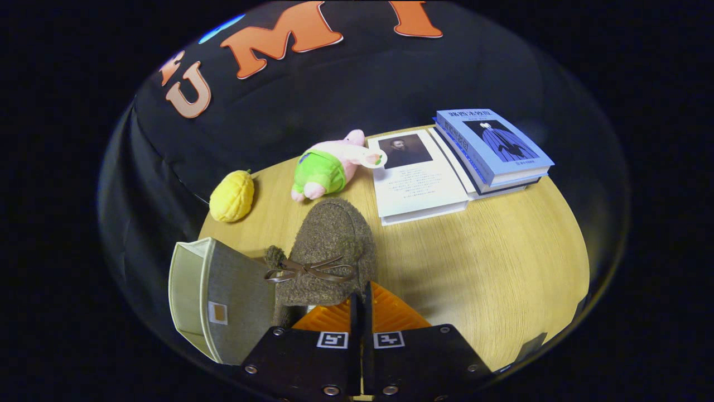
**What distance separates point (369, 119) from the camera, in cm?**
51.4

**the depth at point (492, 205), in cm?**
27.4

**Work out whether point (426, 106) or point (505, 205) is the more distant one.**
point (426, 106)

